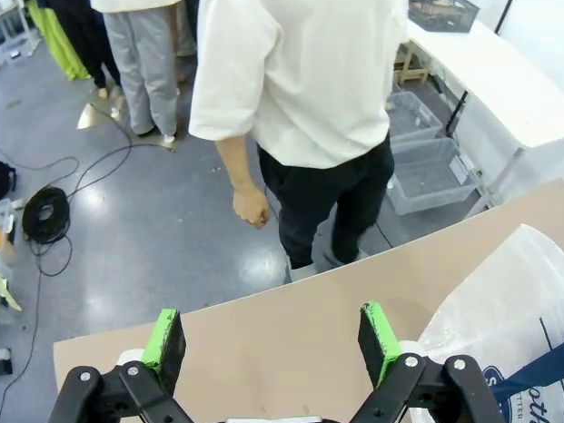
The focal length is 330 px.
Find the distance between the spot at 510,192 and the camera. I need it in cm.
150.8
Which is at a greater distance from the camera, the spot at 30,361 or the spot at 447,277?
spot at 30,361
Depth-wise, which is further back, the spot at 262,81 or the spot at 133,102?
spot at 133,102
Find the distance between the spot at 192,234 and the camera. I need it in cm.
152.4
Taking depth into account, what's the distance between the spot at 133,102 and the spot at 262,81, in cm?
147.4
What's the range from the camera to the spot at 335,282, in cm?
48.7
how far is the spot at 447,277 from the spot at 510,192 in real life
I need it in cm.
143.2
